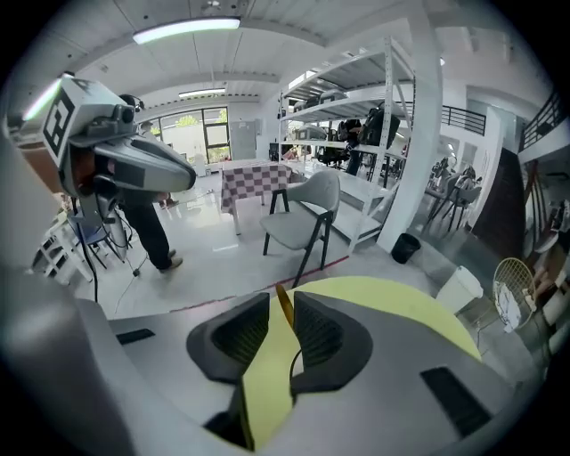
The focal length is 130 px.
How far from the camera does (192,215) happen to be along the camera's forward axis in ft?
6.522

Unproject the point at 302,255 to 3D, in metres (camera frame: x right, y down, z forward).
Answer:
(0.190, 0.310, 1.364)

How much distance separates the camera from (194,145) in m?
4.153

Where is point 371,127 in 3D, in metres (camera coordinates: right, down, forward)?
(0.654, -0.727, 0.763)

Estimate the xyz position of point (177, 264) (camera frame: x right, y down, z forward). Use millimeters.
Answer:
(-1101, 402, 1151)

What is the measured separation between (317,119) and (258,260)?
2366mm

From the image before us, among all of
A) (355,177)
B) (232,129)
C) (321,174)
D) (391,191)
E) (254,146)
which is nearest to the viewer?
(321,174)

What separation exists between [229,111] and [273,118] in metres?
1.673

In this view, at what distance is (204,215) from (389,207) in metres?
2.587

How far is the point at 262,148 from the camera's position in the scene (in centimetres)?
482.1

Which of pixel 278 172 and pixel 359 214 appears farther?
pixel 359 214

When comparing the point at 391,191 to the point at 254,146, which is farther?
the point at 254,146

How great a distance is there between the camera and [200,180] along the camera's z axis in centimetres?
379.2

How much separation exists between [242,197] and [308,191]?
67.8 centimetres

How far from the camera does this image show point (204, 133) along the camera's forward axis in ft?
13.295

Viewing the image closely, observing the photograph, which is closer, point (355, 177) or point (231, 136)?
point (355, 177)

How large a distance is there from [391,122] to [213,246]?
2052 millimetres

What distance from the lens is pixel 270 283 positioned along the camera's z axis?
43.05 inches

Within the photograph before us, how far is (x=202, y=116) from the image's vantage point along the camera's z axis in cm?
368.8

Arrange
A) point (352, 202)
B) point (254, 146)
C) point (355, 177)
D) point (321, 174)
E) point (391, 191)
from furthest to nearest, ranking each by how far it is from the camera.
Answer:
point (254, 146) > point (352, 202) > point (355, 177) > point (391, 191) > point (321, 174)

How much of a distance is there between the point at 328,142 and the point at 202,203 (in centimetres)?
239.0

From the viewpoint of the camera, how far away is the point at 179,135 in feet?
12.407

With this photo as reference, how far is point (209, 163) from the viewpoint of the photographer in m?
4.760
